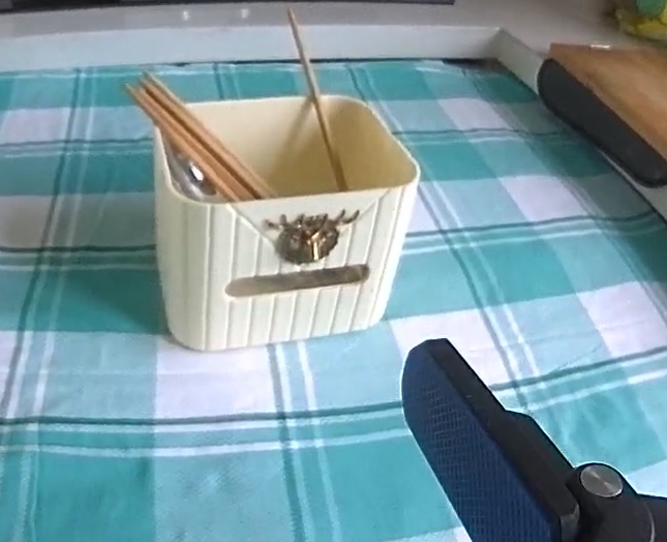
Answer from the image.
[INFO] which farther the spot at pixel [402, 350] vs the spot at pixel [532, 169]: The spot at pixel [532, 169].
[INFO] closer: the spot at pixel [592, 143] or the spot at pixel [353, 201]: The spot at pixel [353, 201].
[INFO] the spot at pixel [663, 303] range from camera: 21.1 in.
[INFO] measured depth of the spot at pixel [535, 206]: 24.7 in.
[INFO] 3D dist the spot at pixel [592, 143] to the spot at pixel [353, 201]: 18.1 in.
